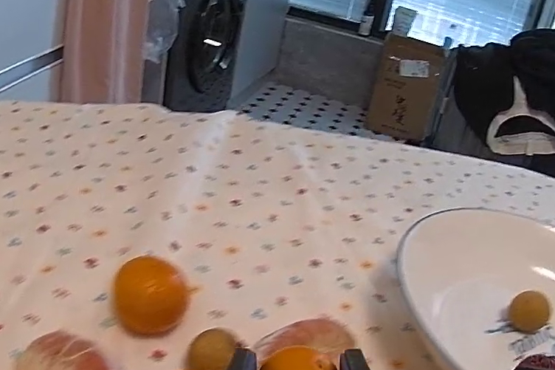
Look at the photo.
<question>Is the small round orange citrus fruit at x=152, y=297 more than 2 cm wide?</question>
<answer>Yes</answer>
<question>Which lateral direction should the small round orange citrus fruit at x=152, y=297 be displaced in so that it is horizontally centred in the frame, the camera remaining stationary?</question>
<answer>right</answer>
